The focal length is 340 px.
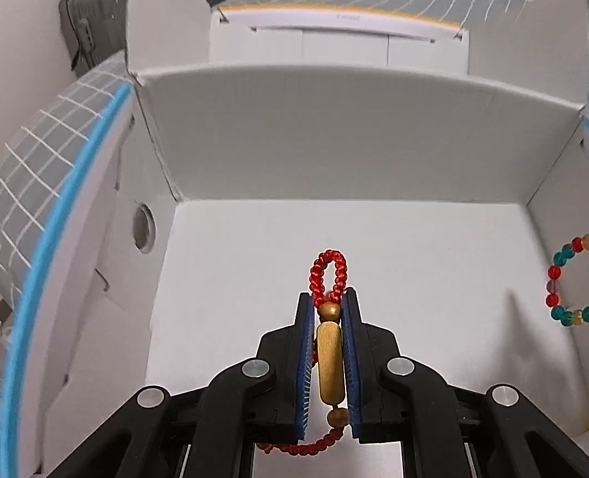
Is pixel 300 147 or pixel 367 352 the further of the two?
pixel 300 147

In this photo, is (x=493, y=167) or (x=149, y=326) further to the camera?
(x=493, y=167)

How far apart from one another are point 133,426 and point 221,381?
0.078 ft

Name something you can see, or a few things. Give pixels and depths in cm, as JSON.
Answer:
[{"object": "gold tube bead", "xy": [329, 361], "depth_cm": 10.2}, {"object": "open white cardboard box", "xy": [356, 139], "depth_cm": 22.0}]

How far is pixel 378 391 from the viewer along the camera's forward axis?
71 mm

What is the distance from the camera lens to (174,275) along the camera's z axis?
0.24m

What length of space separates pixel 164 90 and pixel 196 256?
120 millimetres

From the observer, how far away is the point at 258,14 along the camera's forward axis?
0.35 m

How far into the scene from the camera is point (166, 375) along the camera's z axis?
196 millimetres

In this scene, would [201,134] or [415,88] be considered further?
[201,134]

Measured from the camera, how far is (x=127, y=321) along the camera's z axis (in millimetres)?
182

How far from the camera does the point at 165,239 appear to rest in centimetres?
24.6

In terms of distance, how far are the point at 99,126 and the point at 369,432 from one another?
17.9cm

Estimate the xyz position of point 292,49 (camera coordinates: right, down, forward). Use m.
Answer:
(-0.007, -0.232, 0.368)

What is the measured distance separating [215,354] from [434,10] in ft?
2.87

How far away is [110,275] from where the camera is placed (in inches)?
6.53

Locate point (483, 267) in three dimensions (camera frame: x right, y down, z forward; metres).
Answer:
(0.148, 0.024, 0.235)

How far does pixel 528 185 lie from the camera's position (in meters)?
0.25
